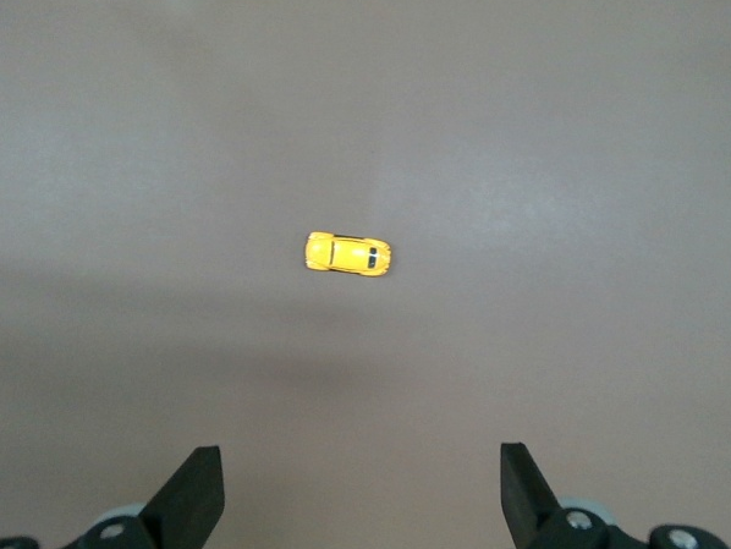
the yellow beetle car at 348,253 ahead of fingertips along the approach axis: 41.3 centimetres
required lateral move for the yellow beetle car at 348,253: left
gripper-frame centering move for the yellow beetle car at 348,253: left 4.0 centimetres / up 4.3 centimetres
